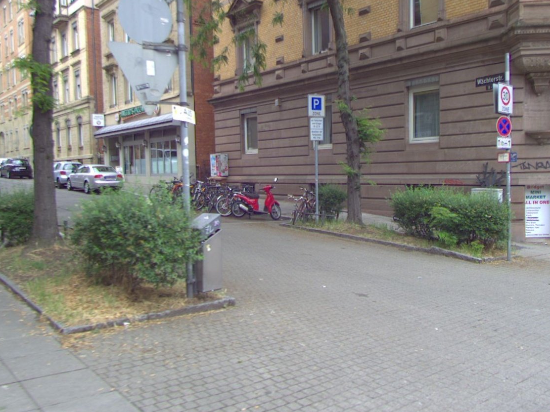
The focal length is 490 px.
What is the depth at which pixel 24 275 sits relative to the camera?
657 centimetres

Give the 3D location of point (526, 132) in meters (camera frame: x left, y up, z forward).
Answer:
(-5.53, 1.57, 10.92)

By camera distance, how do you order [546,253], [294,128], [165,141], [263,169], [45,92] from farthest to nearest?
[165,141], [263,169], [294,128], [546,253], [45,92]

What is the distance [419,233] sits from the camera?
39.3ft

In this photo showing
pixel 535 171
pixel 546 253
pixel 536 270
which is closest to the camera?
pixel 536 270

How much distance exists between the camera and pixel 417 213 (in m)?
11.7

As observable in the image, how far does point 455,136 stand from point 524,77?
7.73 feet

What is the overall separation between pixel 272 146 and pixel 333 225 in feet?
28.1

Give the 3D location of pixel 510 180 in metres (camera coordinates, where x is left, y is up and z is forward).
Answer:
(-6.44, 0.68, 13.54)

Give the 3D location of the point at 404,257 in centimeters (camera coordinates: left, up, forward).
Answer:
(-258, -98, 987)

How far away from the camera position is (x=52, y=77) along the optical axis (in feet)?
26.1

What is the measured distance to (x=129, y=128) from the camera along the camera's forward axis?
30.1 m

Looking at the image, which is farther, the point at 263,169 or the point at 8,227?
the point at 263,169

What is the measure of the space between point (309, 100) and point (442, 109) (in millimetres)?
4640

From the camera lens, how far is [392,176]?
16.5 metres

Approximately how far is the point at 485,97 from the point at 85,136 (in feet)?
101

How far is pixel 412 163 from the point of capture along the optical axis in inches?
629

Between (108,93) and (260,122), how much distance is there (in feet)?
54.7

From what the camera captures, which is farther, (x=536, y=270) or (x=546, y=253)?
(x=546, y=253)

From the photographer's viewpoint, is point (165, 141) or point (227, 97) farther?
point (165, 141)

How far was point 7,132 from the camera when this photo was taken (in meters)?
55.8

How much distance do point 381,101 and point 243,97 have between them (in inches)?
302

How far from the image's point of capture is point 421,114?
1631 cm
